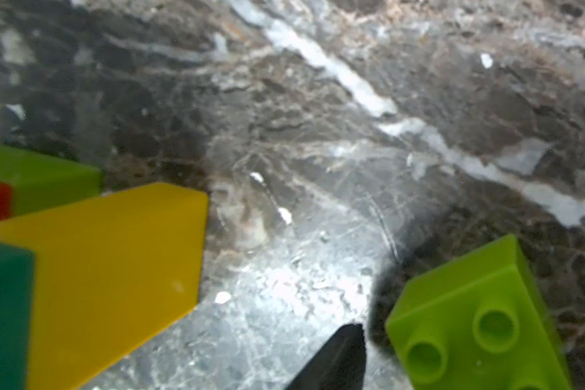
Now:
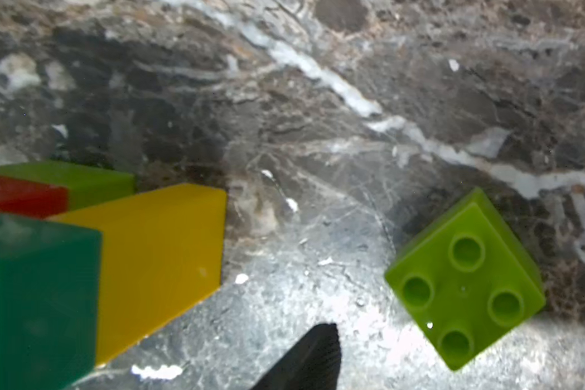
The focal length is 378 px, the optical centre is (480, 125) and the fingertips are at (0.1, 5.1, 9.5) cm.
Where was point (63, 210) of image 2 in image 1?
[5, 215]
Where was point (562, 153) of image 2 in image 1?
out of view
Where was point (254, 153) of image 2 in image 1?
[242, 151]
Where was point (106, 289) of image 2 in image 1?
[39, 325]
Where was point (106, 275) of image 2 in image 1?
[39, 306]
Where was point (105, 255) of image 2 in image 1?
[40, 280]
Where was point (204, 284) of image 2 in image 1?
[180, 302]
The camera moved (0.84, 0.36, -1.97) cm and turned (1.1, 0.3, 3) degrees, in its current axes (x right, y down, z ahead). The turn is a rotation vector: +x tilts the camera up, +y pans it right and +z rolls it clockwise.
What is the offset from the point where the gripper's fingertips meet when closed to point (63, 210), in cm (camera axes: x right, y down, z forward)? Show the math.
Match in image 1: (5, 215)
Lens distortion: small
Without the rotation = (5, 215) rotated by (-1.1, -0.3, -3) degrees = (3, 248)
Parallax in x = 3 - 63 = -60 px
Pixels from centre = 3 - 480 = -477 px
Depth = (focal length * move right - pixels from centre * move ahead) / parallax = (378 * 0.84 - (-477) * (-1.97)) / (-60) = (317.52 - 939.69) / (-60) = -622.17 / (-60) = 10.4 cm
Right of the camera ≈ -11.6 cm
Down from the camera ≈ 2.2 cm
Offset = (right, down, depth) - fingertips = (-11.6, 2.2, 10.4) - (0.1, 5.1, 9.5) = (-11.7, -2.9, 0.9) cm
Would the fingertips close on that exact spot? no
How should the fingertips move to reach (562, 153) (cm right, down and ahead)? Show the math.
Match in image 1: out of view, so can't triangulate
Depth ≈ 11.5 cm
Right of the camera = (x - centre x) * depth / focal length = (562 - 480) * 11.5 / 378 = 2.5 cm
Down from the camera = (y - centre y) * depth / focal length = (153 - 125) * 11.5 / 378 = 0.9 cm
Offset = (right, down, depth) - fingertips = (2.5, 0.9, 11.5) - (0.1, 5.1, 9.5) = (2.4, -4.2, 2.0) cm
Would the fingertips close on that exact spot? no
